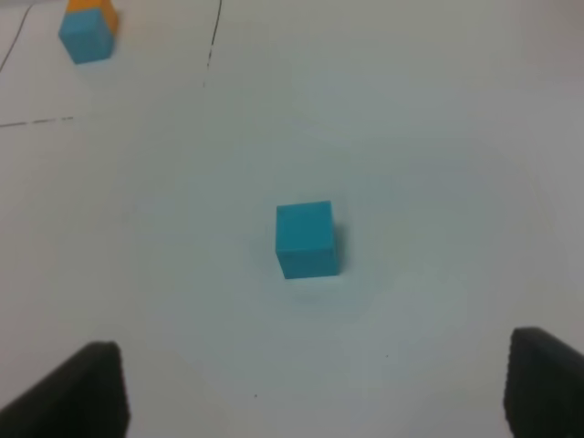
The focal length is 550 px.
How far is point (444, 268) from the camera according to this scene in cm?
40.4

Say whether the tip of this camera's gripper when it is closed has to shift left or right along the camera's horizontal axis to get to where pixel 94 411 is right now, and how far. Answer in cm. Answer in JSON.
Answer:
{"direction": "left", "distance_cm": 3.9}

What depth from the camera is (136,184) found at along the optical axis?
497 millimetres

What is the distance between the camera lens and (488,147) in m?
0.463

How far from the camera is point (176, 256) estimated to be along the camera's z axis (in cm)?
44.5

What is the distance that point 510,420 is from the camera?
0.382 feet

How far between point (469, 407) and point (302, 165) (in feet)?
0.773

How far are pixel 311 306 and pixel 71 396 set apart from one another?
0.313m

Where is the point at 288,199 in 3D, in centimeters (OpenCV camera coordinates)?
(-0.5, -1.7, 46.4)

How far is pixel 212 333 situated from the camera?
1.314 feet

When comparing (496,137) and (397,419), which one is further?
(496,137)

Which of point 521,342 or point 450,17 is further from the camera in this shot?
point 450,17

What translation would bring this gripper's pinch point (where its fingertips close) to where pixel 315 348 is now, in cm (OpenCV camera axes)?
(1.2, 5.9, 26.4)

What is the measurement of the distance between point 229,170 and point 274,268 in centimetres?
11.3

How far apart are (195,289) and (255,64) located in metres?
0.264

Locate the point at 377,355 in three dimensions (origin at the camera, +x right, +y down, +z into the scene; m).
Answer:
(0.056, 0.091, 0.375)

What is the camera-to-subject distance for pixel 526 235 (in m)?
0.409

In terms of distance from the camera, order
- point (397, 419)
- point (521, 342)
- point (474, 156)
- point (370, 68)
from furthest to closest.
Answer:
point (370, 68) > point (474, 156) > point (397, 419) > point (521, 342)

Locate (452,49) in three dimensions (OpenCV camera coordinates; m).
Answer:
(0.152, -0.164, 0.541)

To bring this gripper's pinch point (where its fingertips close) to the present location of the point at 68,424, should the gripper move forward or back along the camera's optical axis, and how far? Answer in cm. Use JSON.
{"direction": "back", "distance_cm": 3.3}

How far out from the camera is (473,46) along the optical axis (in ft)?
1.770

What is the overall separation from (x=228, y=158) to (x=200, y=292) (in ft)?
0.450

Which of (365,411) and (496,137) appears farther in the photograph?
(496,137)

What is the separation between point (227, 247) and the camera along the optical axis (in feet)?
1.455

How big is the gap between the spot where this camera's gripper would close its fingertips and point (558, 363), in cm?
4.9

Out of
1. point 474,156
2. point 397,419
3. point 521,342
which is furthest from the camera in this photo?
point 474,156

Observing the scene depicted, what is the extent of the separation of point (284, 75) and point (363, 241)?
21.6 centimetres
